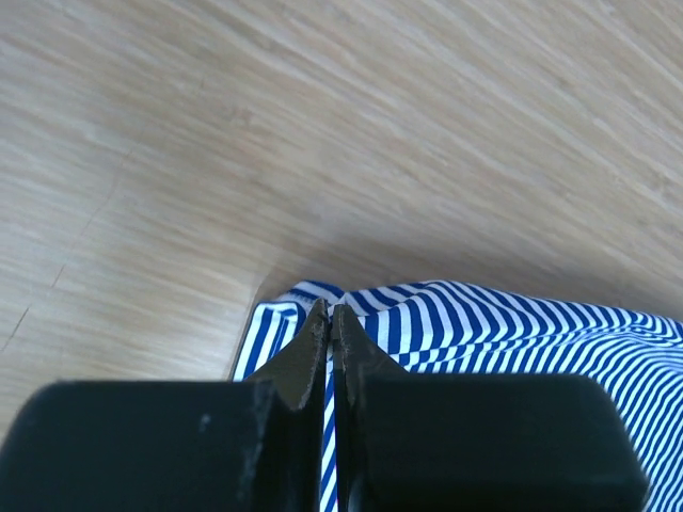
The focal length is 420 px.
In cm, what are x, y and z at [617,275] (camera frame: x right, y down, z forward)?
(18.4, 1.2, 27.8)

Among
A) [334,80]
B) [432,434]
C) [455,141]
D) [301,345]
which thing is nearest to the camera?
[432,434]

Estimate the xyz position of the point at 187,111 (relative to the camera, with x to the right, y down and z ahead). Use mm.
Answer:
(-69, -66, 186)

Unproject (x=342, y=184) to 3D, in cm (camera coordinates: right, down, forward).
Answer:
(0.0, -3.8, 21.3)

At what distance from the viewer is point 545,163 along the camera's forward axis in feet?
0.792

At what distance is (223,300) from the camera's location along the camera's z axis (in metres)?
0.212

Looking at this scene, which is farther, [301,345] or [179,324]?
[179,324]

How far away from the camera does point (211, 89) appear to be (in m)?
0.186

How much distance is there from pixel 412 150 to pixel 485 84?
5.3cm

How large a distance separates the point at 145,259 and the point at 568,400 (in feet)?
0.651

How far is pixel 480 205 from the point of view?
0.237 m

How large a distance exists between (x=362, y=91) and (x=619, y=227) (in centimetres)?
19.1

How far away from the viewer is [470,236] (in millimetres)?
240

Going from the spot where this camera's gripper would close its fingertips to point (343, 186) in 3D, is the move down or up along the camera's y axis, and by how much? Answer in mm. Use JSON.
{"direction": "up", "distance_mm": 55}

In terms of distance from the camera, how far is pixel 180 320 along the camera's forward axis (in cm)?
20.9

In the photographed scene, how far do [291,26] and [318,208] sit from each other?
0.084 m

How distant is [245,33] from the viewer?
0.184m

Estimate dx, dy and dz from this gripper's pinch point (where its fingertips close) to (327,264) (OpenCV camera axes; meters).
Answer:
(-0.005, -0.015, 0.072)

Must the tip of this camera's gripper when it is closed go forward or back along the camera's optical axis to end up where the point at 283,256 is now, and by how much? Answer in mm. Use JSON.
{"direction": "forward", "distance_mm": 65}

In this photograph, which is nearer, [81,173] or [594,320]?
[81,173]

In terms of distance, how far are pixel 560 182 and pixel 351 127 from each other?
0.133 m

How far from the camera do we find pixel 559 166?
0.245 meters

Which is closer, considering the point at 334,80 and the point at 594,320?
the point at 334,80

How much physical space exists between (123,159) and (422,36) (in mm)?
152

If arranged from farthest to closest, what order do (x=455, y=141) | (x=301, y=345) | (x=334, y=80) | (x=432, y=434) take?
(x=455, y=141) → (x=334, y=80) → (x=301, y=345) → (x=432, y=434)

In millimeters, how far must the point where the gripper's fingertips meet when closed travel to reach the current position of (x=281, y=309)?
71

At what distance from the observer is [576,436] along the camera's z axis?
3.1cm
